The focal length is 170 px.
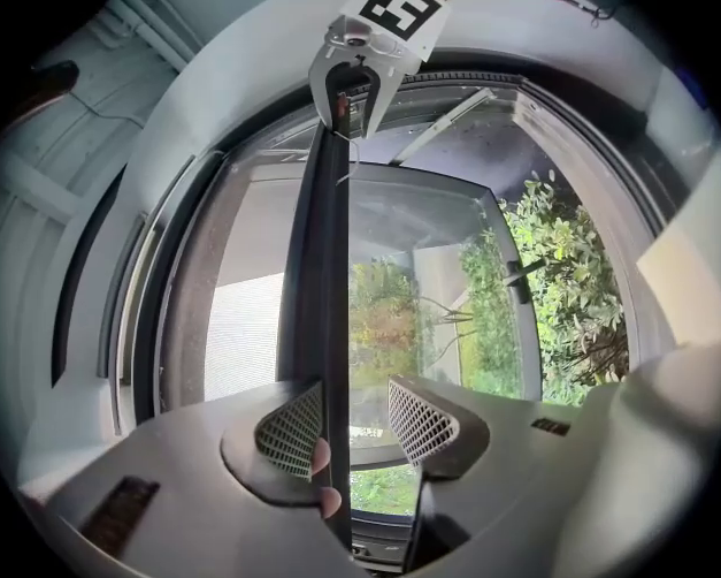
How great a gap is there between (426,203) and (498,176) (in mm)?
371

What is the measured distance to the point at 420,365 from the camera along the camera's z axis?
0.32 metres

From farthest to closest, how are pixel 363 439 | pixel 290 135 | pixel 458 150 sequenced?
1. pixel 458 150
2. pixel 290 135
3. pixel 363 439

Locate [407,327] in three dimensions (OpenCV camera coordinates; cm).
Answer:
(9.4, 7.7, 33.6)

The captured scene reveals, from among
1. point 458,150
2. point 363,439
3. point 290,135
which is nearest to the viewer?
point 363,439

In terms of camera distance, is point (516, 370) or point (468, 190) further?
point (468, 190)

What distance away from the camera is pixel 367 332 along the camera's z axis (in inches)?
12.59

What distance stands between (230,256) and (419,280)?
42.6 centimetres

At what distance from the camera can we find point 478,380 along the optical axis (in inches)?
12.85

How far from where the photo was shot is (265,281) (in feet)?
1.08

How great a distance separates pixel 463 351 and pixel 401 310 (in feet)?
0.58

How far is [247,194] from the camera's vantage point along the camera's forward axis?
403 mm

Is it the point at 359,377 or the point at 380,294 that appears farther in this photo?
the point at 380,294

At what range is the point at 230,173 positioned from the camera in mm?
344

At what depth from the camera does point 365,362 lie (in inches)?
11.79

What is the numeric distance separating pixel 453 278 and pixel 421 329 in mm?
158

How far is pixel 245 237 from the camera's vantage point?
1.168 feet

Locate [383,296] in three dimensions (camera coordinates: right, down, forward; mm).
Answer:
(46, 15, 347)

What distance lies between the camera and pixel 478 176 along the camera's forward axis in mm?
496

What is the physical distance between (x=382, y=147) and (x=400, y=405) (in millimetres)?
541

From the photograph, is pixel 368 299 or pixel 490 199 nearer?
pixel 368 299

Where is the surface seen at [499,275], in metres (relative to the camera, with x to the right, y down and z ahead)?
(0.375, -0.037, 0.397)

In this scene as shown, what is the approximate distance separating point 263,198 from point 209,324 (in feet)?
1.10
